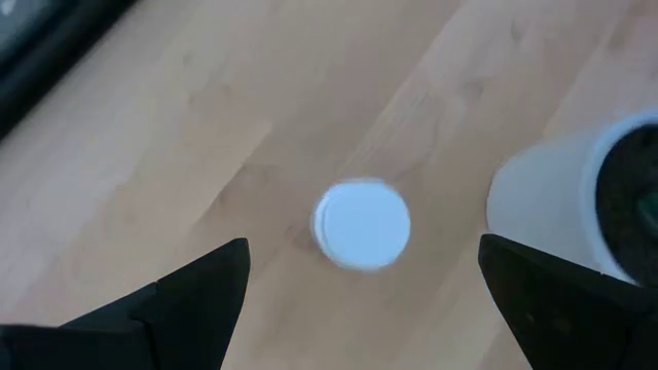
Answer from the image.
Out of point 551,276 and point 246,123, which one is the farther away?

point 246,123

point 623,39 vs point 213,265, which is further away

point 623,39

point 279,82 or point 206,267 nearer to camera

point 206,267

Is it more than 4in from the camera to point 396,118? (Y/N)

Y

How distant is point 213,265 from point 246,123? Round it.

around 5in

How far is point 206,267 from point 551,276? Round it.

around 3in

